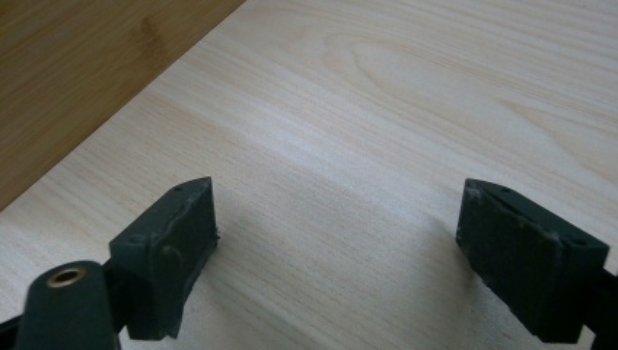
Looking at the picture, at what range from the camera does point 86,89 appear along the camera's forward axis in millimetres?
114

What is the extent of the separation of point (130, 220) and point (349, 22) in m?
0.132

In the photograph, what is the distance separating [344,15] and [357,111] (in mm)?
64

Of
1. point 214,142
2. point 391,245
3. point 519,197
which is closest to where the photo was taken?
point 519,197

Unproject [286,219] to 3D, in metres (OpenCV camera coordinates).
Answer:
(-0.007, 0.015, 0.106)

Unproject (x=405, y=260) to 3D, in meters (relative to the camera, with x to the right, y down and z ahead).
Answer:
(0.031, 0.027, 0.099)

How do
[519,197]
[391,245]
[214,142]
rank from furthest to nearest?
[214,142]
[391,245]
[519,197]

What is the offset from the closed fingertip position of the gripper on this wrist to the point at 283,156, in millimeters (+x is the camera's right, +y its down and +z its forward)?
(-18, -13, 6)

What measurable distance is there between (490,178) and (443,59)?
6.2cm

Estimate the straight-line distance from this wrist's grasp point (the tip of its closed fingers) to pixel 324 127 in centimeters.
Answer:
2.8

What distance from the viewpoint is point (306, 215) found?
107 mm

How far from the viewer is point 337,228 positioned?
104mm

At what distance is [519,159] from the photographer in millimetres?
117

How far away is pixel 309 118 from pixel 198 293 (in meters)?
0.074

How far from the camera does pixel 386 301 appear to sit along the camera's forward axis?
0.093 m

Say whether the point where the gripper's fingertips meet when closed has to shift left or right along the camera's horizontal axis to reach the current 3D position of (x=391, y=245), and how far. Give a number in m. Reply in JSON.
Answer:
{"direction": "right", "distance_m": 0.018}

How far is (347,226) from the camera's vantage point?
105 mm

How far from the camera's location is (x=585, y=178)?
0.370 ft

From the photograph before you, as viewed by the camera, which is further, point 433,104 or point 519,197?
point 433,104

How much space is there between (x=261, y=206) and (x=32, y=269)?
7.3cm

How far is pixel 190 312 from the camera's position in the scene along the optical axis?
0.301ft

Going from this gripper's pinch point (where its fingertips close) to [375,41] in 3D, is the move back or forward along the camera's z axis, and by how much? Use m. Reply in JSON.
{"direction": "forward", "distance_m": 0.038}

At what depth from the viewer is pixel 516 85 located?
13.5 cm

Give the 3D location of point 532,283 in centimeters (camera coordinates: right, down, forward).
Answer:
(4.6, 2.2, 6.4)

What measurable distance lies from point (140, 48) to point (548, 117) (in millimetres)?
165

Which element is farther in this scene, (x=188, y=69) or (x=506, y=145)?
(x=188, y=69)

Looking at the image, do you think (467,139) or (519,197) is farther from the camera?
(467,139)
